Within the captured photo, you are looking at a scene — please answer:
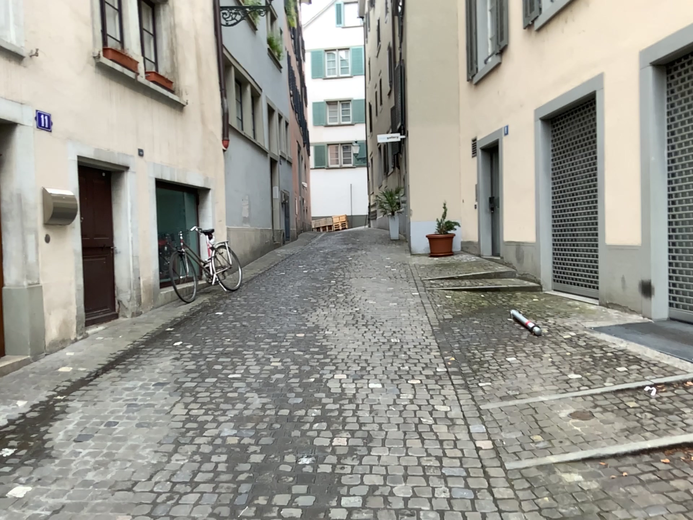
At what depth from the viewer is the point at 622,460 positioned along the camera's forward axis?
114 inches

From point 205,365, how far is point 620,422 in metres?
3.06

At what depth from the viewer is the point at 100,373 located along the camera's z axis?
180 inches

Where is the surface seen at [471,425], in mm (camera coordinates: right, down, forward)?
(777, 984, 3428)

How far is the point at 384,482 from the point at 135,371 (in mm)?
2602

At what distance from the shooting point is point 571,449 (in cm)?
303

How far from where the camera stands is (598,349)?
4641mm

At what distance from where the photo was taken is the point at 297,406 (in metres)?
3.80

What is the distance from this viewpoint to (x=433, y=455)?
121 inches

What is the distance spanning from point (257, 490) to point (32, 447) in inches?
55.2

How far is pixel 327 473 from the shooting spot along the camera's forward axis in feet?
9.52

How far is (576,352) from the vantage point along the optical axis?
4625 mm

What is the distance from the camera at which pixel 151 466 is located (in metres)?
2.99

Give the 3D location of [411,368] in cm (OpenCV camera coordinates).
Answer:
(56, 85, 453)

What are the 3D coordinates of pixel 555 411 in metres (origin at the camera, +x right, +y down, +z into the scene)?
(1.31, 0.92, 3.50)
